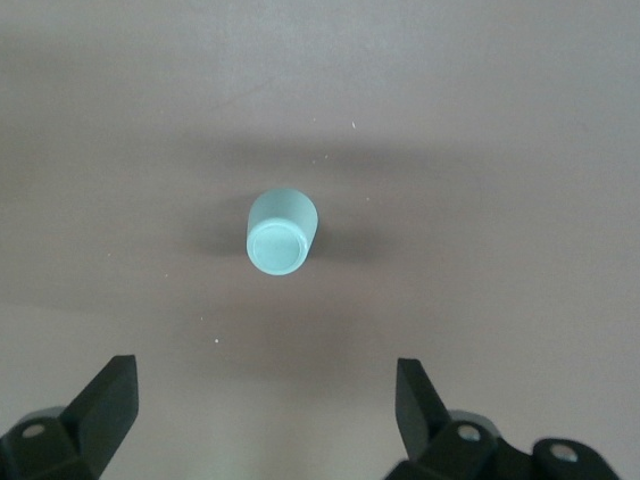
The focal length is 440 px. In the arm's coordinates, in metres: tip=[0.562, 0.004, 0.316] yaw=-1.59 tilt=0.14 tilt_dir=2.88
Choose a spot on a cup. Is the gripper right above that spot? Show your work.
Cup: pixel (281, 232)
Where the gripper would land: (297, 192)
Error right in the picture ~ -0.012 m
Error up in the picture ~ -0.020 m
Picture right, in the arm's axes = (cos(yaw), sin(yaw)) = (cos(-1.59), sin(-1.59)) = (-0.019, -1.000)
Picture up, in the arm's axes = (-sin(yaw), cos(yaw)) = (1.000, -0.019)
Move = error right * picture right + error up * picture up = -0.012 * (-0.019, -1.000) + (-0.020) * (1.000, -0.019) = (-0.020, 0.012) m
Goal = tip + move = (0.562, 0.004) + (-0.020, 0.012) = (0.542, 0.016) m
Distance to move = sqrt((-0.020)**2 + 0.012**2) = 0.023 m
Lined up (within 0.02 m)? 0.023 >= 0.02, so no
